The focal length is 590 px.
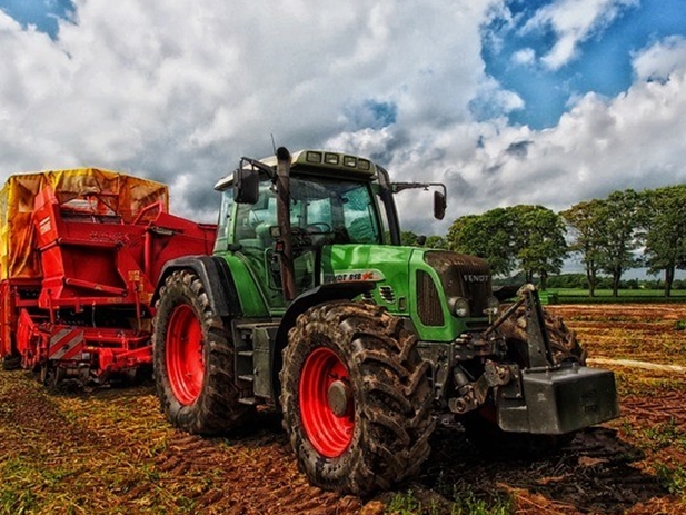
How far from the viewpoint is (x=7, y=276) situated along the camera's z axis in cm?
935

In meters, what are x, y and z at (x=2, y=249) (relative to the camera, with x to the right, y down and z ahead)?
(-5.63, -0.13, 9.66)

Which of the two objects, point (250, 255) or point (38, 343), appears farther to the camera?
point (38, 343)

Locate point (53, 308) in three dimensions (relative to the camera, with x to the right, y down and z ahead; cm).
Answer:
(-413, 73, 835)

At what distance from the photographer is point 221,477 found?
4.63 m

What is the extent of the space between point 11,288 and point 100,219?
1.75 m

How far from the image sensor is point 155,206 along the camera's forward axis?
9885mm

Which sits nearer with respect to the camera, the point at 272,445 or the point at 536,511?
the point at 536,511

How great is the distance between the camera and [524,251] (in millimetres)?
55781

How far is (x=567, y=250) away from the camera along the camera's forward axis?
54.0 meters

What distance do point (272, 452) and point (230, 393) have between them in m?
0.73

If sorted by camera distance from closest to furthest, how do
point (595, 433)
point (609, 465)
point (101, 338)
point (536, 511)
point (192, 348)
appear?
point (536, 511) < point (609, 465) < point (595, 433) < point (192, 348) < point (101, 338)

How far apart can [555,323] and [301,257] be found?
90.9 inches

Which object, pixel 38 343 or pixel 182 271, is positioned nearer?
pixel 182 271

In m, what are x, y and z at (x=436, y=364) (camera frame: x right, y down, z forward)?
(0.67, 0.77, 4.26)

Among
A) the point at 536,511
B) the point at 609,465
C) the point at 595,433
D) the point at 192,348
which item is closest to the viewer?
the point at 536,511

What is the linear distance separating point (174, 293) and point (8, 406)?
283 centimetres

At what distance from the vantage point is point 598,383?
3909mm

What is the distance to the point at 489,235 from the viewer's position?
61.7m

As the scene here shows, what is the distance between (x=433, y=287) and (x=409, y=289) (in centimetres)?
21

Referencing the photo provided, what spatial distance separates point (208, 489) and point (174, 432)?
69.1 inches

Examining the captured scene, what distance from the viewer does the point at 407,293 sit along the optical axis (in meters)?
4.62

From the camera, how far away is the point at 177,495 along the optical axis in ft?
13.9
